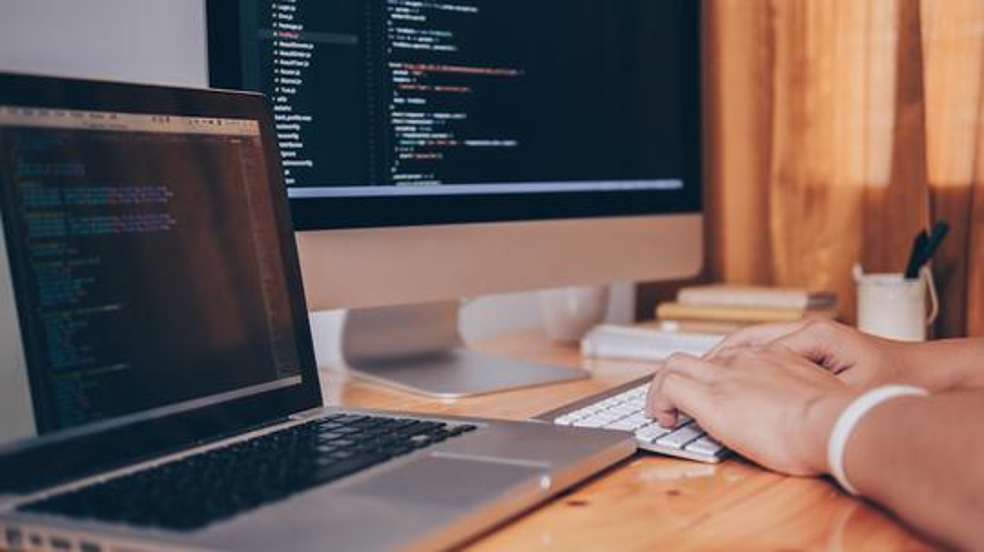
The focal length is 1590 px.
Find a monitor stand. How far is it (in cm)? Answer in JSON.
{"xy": [432, 354], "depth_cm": 143.5}
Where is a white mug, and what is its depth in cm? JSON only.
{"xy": [895, 305], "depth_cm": 144.1}
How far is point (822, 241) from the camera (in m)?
1.670
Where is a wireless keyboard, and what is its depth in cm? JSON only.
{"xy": [638, 423], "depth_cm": 105.2}
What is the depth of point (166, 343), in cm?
97.1
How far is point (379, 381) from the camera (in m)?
1.306
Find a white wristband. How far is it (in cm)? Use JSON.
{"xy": [853, 421], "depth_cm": 92.1}
